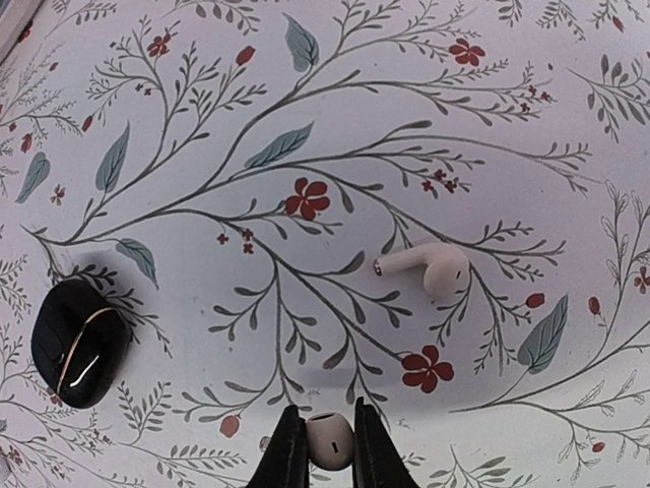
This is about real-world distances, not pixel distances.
Question: How far off is the point at (396, 93) from the point at (232, 24)?
Answer: about 8.0 cm

Question: How far does the camera sit from the point at (232, 24)?
Answer: about 12.9 cm

Question: What's the camera's distance to the point at (311, 142)?
Answer: about 12.4 cm

Question: Could you work out the distance between the point at (435, 424) and the point at (118, 332)?
Answer: about 12.7 cm

Question: depth from camera for the point at (118, 332)
Answer: about 11.6 cm

